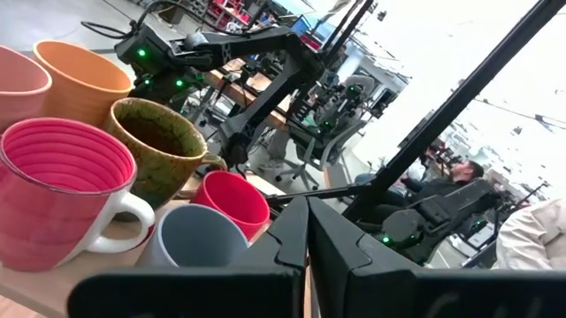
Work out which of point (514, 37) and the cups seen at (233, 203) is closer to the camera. Looking at point (514, 37) and the cups seen at (233, 203), what sits nearer the lens is the cups seen at (233, 203).
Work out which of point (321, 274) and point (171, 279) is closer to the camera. Looking at point (321, 274) and point (171, 279), what sits nearer the lens is point (171, 279).
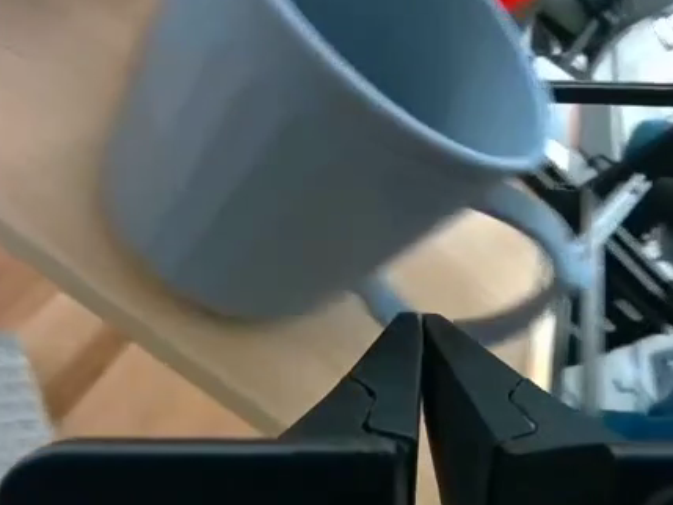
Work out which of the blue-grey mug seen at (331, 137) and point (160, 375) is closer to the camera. Looking at the blue-grey mug seen at (331, 137) and point (160, 375), what sits nearer the lens is the blue-grey mug seen at (331, 137).
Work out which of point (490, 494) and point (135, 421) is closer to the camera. Looking at point (490, 494) and point (135, 421), what sits nearer the lens is point (490, 494).
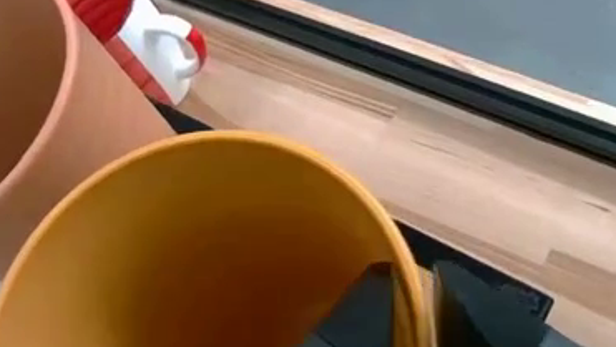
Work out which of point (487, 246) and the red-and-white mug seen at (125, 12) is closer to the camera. Looking at point (487, 246) and the red-and-white mug seen at (125, 12), what sits nearer the lens is point (487, 246).
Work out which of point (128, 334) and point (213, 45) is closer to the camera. Looking at point (128, 334) and point (213, 45), what sits nearer the lens is point (128, 334).
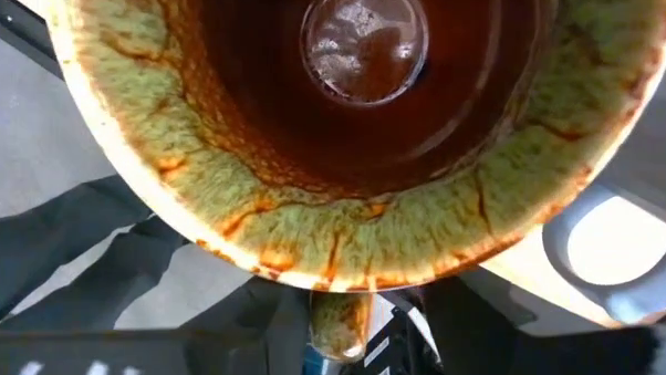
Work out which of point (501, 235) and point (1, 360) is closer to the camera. Looking at point (501, 235) and point (1, 360), what sits nearer the lens is point (1, 360).
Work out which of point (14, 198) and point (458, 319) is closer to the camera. Looking at point (14, 198) and point (458, 319), what sits nearer the lens is point (458, 319).
